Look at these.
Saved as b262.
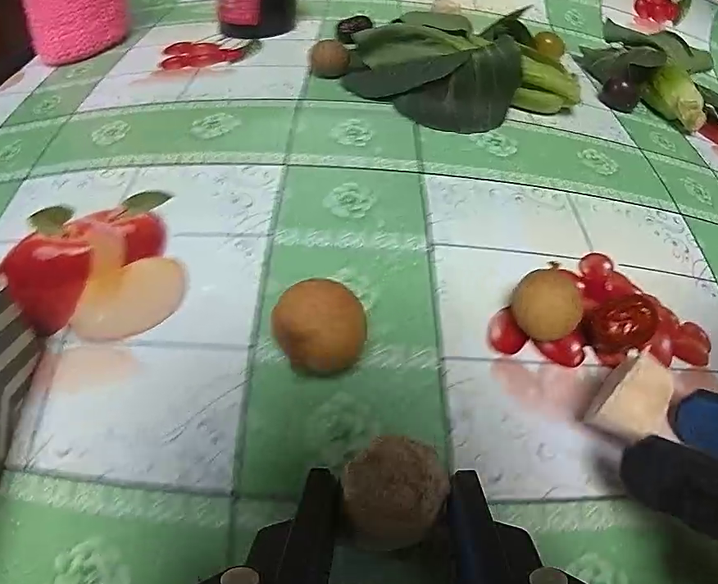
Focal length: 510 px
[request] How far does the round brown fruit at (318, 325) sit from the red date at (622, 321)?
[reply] 10.0cm
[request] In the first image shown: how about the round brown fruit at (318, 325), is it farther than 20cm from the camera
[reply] No
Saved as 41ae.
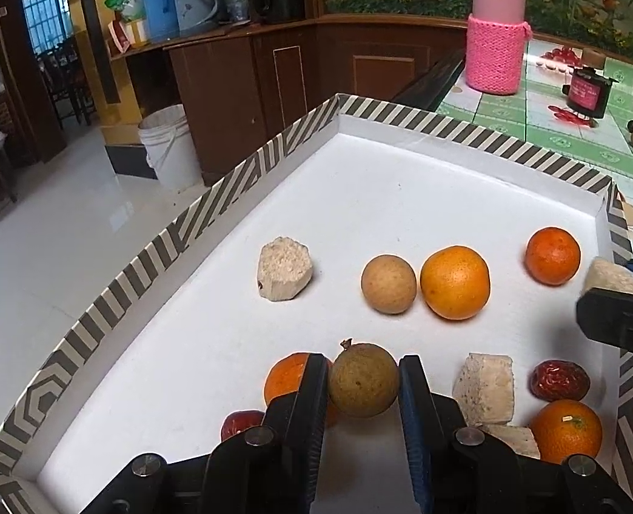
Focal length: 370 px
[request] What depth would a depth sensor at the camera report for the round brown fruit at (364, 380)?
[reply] 10.6cm
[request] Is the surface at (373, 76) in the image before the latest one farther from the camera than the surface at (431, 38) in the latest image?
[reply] No
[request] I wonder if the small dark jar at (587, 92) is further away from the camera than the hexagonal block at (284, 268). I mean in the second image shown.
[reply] Yes
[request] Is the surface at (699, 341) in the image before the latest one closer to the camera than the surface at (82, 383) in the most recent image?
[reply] No
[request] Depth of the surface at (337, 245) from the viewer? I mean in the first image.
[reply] 18.4cm
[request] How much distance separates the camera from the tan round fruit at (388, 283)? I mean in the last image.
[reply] 16.4cm
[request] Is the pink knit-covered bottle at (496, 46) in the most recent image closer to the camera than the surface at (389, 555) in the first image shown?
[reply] No
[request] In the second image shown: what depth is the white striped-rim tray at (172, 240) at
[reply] 17.5cm
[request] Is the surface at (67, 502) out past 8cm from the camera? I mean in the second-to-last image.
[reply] Yes
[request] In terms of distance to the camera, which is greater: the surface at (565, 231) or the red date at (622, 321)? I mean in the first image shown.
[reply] The surface at (565, 231)
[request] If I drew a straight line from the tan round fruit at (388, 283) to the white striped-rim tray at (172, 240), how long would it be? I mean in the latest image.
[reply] 10.6cm
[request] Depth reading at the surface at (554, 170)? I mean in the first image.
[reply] 23.0cm
